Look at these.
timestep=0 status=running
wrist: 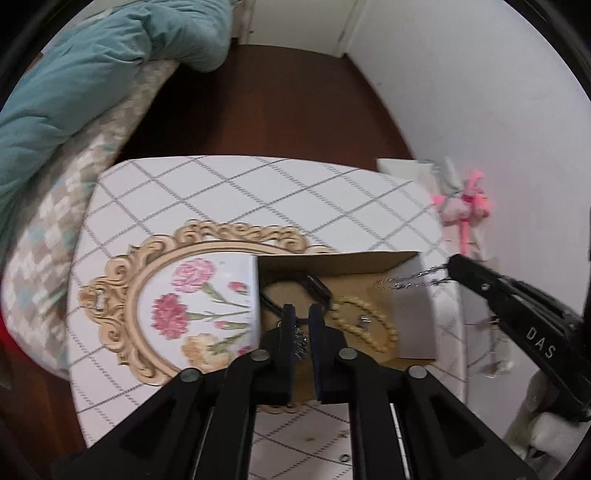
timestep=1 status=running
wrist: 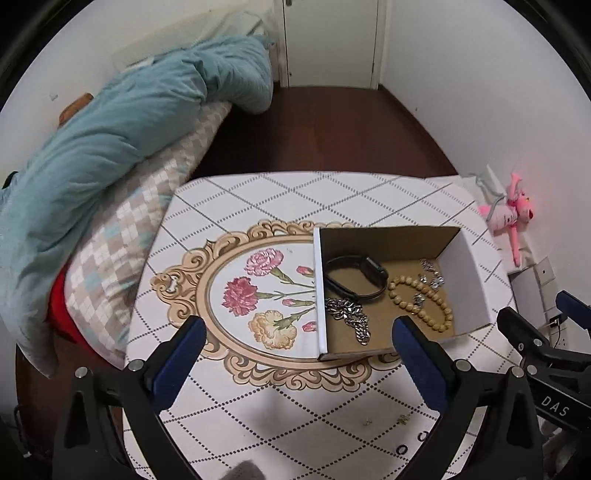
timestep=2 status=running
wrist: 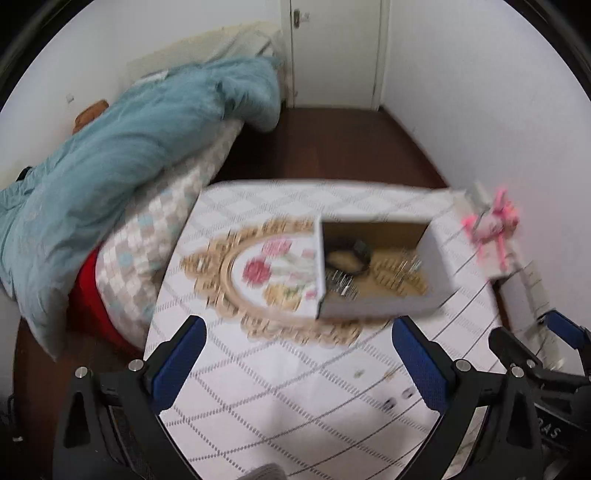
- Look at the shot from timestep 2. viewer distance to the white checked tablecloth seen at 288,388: 239 millimetres.
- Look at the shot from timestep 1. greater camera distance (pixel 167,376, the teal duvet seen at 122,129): The teal duvet seen at 122,129.
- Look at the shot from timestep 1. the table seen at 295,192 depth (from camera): 344 millimetres.
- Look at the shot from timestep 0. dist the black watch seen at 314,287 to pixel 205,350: 131 millimetres.
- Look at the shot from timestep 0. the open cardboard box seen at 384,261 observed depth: 230 millimetres.
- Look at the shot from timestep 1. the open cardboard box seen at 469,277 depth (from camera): 200 millimetres.
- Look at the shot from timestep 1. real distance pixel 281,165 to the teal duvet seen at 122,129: 860 millimetres.
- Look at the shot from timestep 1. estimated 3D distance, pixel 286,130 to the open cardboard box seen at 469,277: 1339 millimetres.
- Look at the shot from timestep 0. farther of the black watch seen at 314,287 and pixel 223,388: The black watch seen at 314,287.
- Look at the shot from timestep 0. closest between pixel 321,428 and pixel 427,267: Pixel 321,428.
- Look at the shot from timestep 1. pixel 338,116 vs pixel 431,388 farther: Pixel 338,116.
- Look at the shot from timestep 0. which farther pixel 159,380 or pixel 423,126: Pixel 423,126.
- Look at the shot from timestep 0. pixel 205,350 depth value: 203 millimetres.
